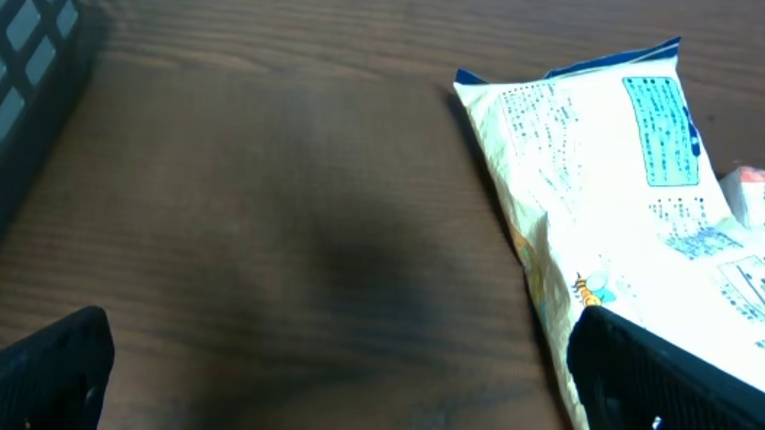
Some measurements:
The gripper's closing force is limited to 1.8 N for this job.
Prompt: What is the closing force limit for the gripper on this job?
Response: The closing force limit is 1.8 N.

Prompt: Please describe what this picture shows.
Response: Two black gripper fingers reach in from the bottom corners over dark wood, with a pale printed packet on the right, a small white and red item beside it, and part of a dark object with a grid of openings at the top left.

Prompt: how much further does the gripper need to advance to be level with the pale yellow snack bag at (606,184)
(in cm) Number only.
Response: 12.5

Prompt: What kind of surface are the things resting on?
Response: A dark brown wooden surface

